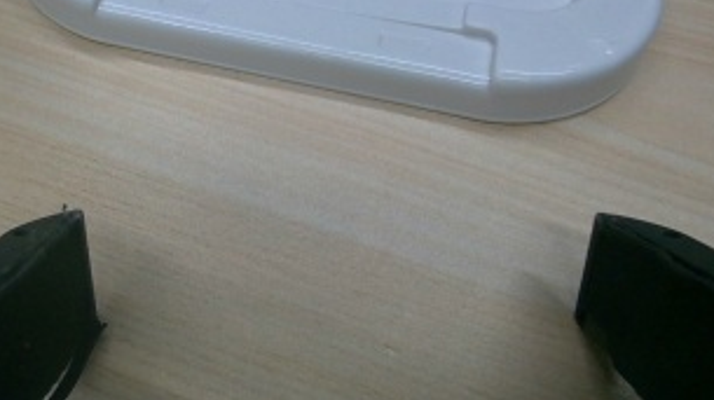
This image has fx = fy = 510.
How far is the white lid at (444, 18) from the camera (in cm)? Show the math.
Real size ≈ 14.4 cm
Edges: (55, 18), (656, 18)
Size in pixels = 656 - 55 = 601 px
Depth = focal length · real size / size in pixels = 510 · 14.4 / 601 = 12.2 cm
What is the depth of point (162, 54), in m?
0.127
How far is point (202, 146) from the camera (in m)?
0.115
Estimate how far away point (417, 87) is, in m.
0.115
